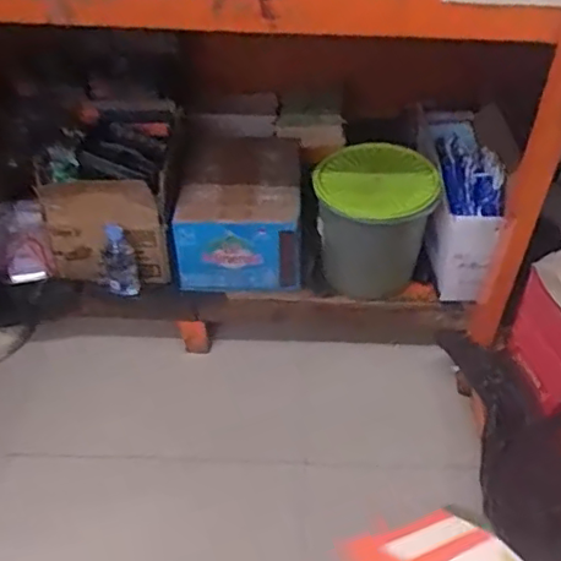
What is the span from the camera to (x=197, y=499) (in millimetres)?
1384

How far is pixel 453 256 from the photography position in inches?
53.17

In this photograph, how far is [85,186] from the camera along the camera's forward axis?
135.0 cm

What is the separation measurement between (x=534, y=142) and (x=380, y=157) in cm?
37.5

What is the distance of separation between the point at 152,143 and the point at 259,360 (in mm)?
501

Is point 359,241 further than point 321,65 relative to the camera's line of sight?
No

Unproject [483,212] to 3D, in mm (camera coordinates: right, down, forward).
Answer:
(390, -130, 1337)

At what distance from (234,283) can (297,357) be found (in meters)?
0.236

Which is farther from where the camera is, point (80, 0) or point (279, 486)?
point (279, 486)

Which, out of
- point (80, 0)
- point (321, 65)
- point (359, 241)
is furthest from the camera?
point (321, 65)

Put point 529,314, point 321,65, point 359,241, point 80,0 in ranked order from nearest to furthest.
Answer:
point 80,0, point 529,314, point 359,241, point 321,65

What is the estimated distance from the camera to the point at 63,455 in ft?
4.677

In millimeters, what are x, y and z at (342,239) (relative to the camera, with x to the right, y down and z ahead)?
(123, -81, 1389)

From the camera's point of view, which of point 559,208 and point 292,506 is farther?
point 559,208

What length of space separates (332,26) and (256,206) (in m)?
0.423

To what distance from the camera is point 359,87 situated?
5.446ft

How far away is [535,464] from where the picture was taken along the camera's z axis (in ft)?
3.940

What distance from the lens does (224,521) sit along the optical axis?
4.487 feet

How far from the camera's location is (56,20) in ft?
3.384

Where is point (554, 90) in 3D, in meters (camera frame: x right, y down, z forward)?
(0.411, -0.285, 1.048)

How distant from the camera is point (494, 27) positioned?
3.389 feet

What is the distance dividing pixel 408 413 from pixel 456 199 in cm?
43.7

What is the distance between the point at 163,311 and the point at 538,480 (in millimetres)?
801
